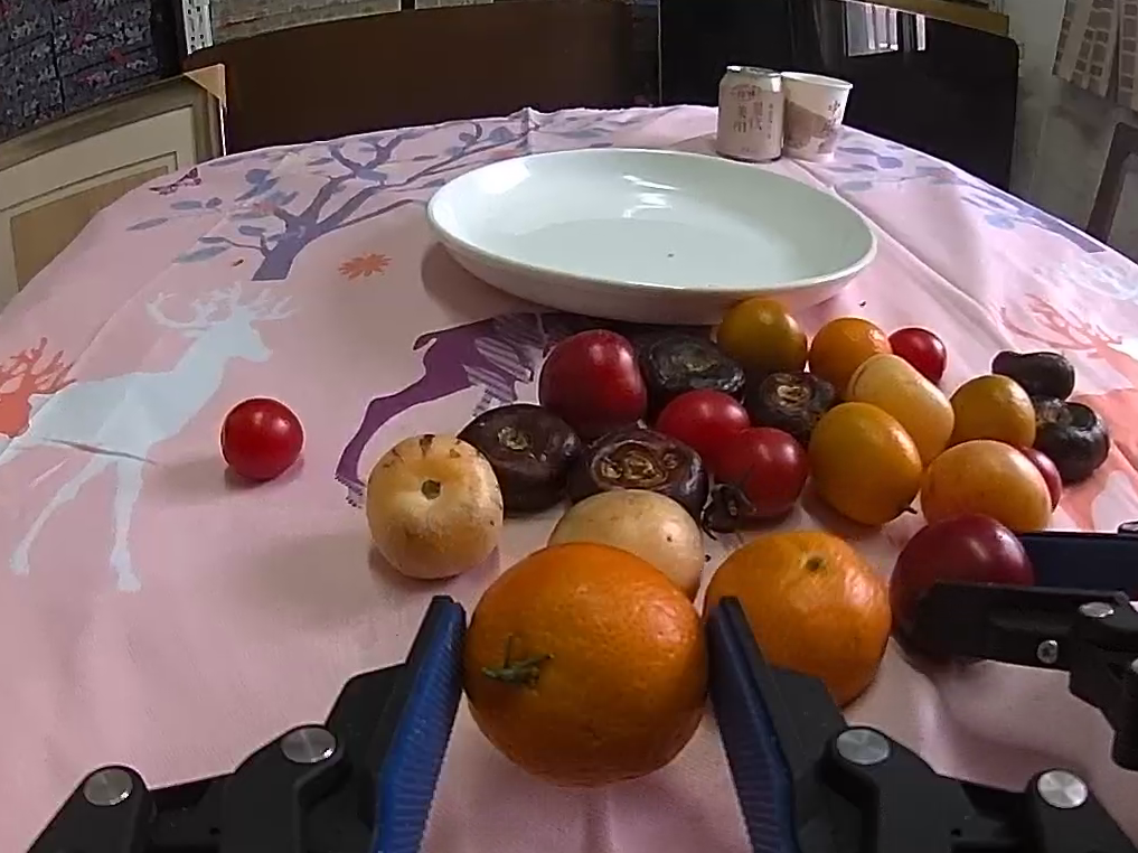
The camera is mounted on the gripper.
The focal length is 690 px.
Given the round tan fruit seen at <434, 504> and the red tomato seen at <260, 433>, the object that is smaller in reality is the red tomato.
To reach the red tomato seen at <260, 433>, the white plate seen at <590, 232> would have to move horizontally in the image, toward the left.
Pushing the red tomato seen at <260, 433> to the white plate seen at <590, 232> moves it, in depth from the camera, farther
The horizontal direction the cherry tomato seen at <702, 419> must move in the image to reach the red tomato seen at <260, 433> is left.
